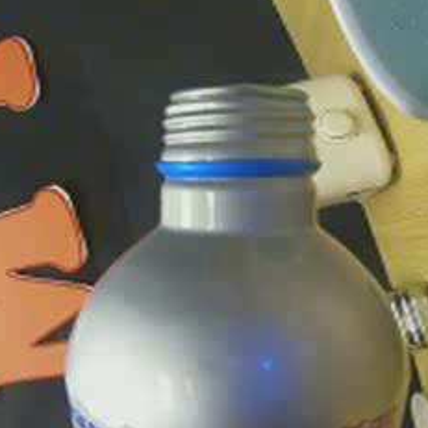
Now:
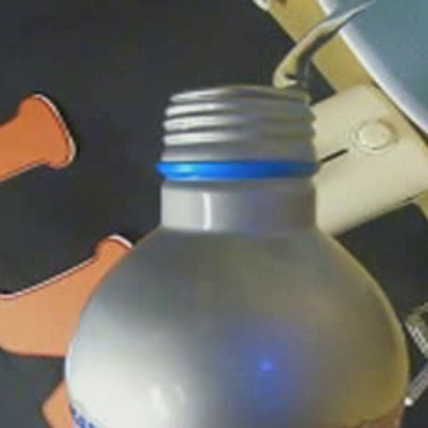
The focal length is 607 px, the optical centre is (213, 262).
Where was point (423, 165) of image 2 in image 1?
[377, 161]
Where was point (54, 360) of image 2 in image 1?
out of view
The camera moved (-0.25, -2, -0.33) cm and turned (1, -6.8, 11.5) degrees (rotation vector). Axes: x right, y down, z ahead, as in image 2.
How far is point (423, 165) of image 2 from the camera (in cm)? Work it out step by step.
Same point in image 1: (377, 161)
Lens distortion: too large to triangulate
Depth ~ 45.6 cm
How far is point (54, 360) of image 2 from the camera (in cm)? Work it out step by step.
Same point in image 1: out of view, so can't triangulate
Depth ~ 85.5 cm
